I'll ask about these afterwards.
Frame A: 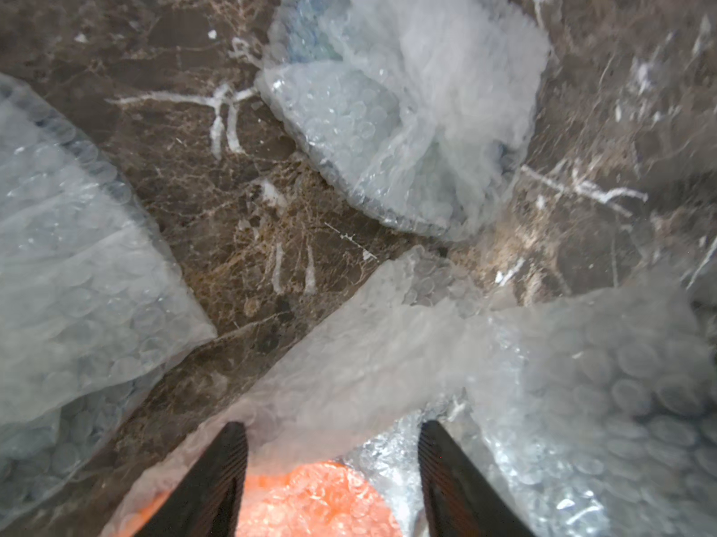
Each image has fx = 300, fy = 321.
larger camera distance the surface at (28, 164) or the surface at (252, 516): The surface at (252, 516)
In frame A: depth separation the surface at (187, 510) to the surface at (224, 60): 8.3cm
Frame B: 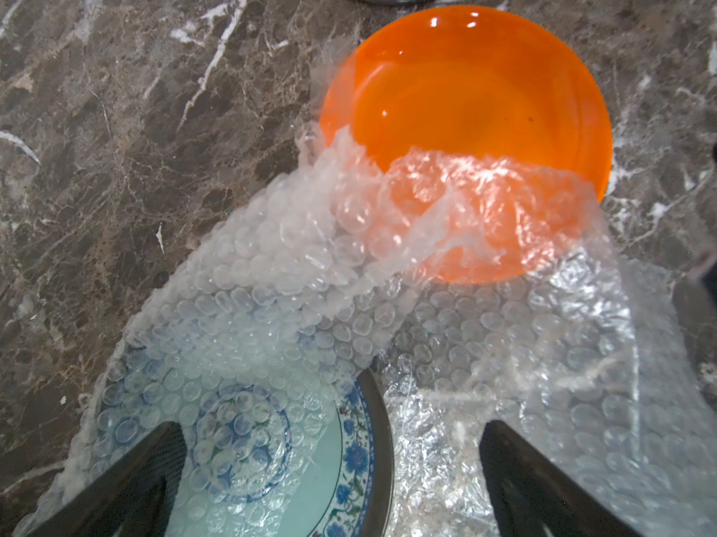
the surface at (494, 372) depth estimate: 16.4cm
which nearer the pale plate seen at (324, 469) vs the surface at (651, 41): The pale plate seen at (324, 469)
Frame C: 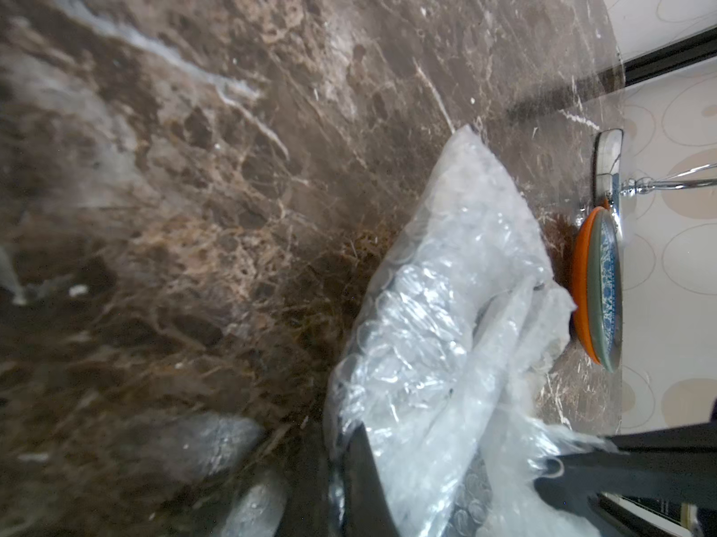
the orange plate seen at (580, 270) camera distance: 29.1cm
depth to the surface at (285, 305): 9.6cm
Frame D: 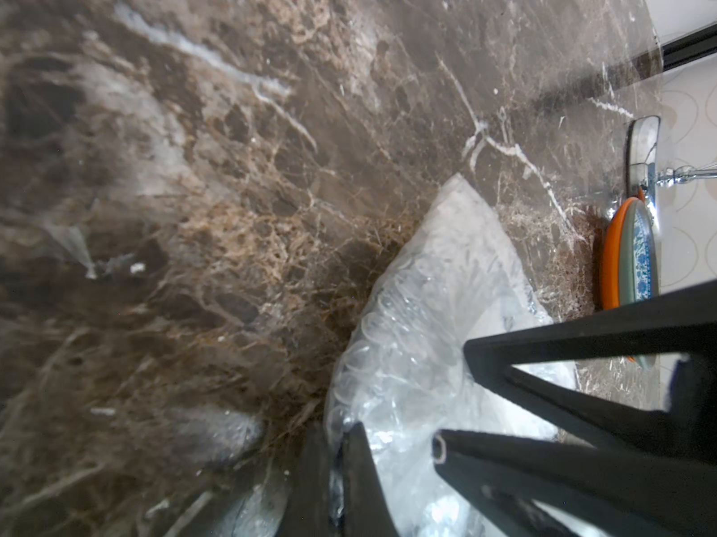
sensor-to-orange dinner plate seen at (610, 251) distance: 28.7cm
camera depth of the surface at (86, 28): 6.4cm
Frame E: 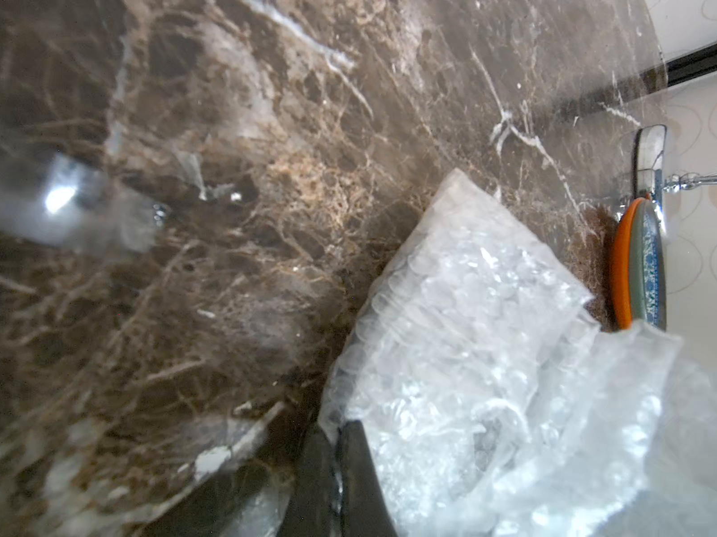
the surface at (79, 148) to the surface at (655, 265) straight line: 51.2cm
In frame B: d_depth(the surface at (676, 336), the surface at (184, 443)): 7.7cm
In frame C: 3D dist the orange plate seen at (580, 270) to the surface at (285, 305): 29.5cm
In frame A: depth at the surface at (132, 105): 12.6cm
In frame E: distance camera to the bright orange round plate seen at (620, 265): 29.7cm
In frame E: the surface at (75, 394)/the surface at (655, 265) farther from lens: The surface at (655, 265)
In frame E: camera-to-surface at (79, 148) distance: 6.3cm
